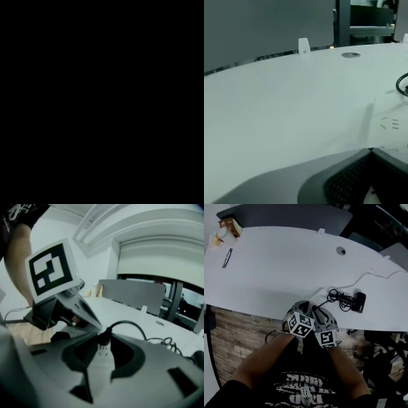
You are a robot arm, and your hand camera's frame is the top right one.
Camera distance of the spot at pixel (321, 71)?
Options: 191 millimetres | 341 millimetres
341 millimetres
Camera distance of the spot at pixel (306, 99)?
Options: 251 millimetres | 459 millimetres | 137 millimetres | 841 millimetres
251 millimetres
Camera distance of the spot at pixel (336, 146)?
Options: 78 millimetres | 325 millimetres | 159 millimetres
159 millimetres
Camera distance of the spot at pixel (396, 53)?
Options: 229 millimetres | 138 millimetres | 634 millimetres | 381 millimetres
381 millimetres
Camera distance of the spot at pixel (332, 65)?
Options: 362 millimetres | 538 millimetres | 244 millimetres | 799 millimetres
362 millimetres
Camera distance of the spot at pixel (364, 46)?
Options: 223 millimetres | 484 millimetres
484 millimetres
